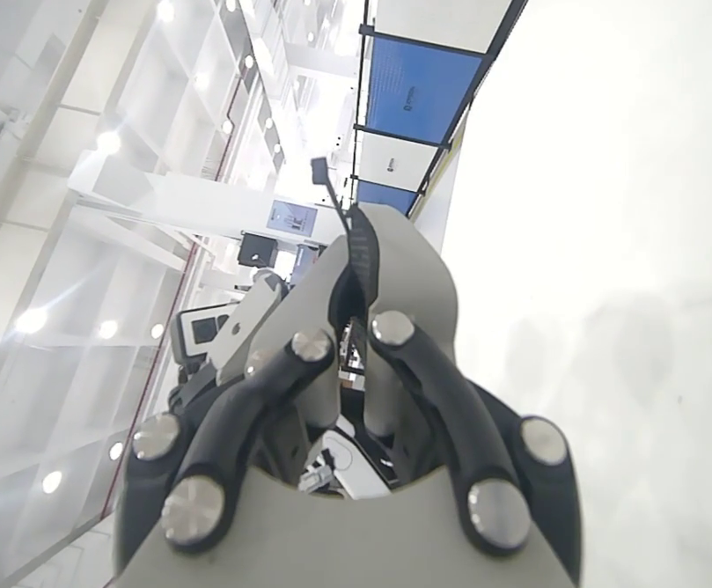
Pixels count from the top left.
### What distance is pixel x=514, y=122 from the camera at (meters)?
It's about 0.395 meters away.

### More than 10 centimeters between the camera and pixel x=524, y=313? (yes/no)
yes

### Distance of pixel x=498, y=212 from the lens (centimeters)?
Pixel x=498, y=212 sits about 40.0 centimeters away.

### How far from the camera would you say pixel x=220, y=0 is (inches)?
About 248.2 inches.

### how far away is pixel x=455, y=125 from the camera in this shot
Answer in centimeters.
Maybe 323.0 centimeters.

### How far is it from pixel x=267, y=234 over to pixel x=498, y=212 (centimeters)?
It's about 535.4 centimeters.

